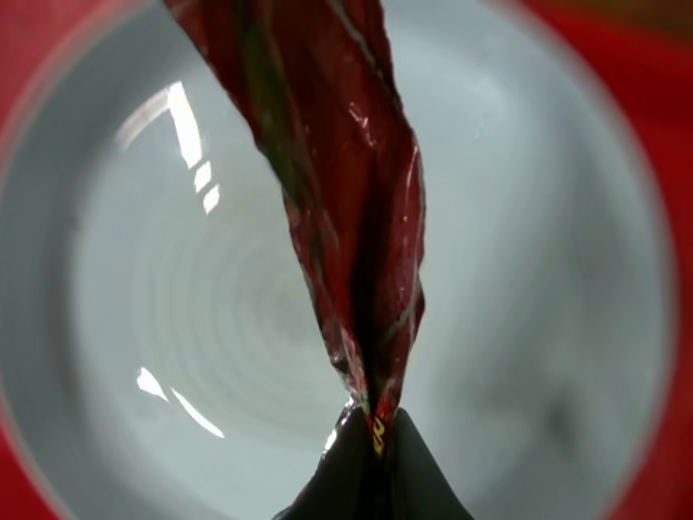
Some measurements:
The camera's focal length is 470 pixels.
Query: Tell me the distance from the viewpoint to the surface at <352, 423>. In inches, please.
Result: 3.3 inches
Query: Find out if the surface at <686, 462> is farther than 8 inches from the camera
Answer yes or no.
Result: No
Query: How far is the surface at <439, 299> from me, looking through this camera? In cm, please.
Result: 13.7 centimetres
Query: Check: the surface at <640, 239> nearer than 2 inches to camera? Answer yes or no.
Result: No
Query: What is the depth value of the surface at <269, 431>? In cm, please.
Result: 15.2 centimetres
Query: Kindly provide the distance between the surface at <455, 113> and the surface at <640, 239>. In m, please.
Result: 0.059 metres
